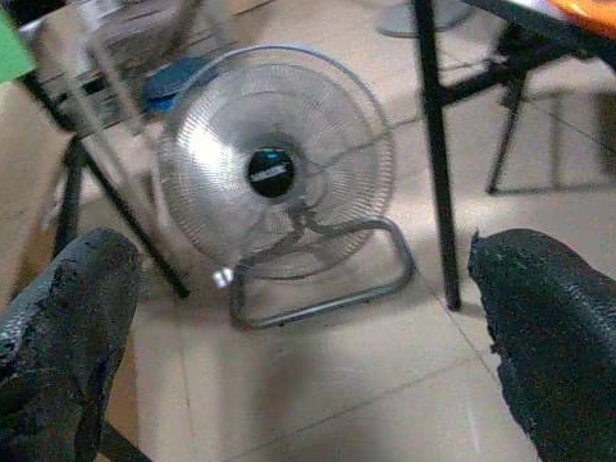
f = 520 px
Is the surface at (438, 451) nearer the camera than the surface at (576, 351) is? no
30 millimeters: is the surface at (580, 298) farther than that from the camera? yes
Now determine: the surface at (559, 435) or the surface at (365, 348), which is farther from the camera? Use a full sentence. From the camera's viewpoint, the farther of the surface at (559, 435) and the surface at (365, 348) is the surface at (365, 348).
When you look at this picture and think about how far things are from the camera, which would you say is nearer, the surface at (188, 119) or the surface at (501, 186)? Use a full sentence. Of the surface at (188, 119) and the surface at (501, 186), the lower depth value goes to the surface at (188, 119).
